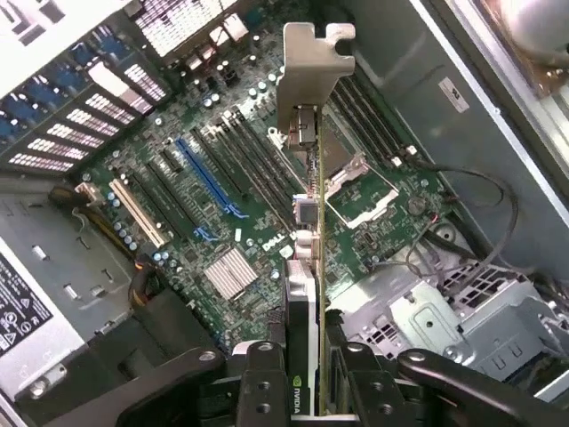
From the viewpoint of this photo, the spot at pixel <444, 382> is 3.5 in away.
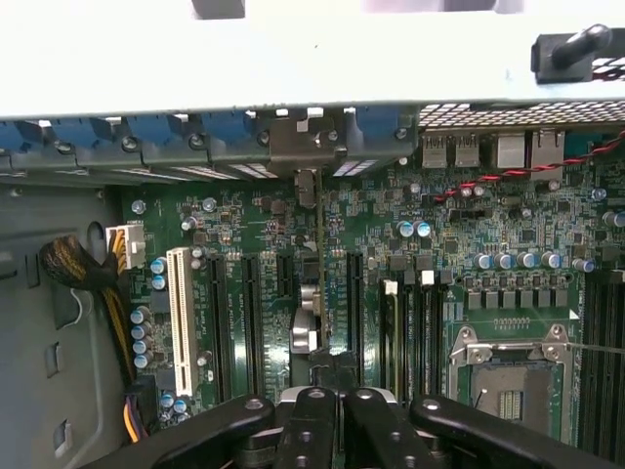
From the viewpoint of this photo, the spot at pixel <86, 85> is 2.9 in away.
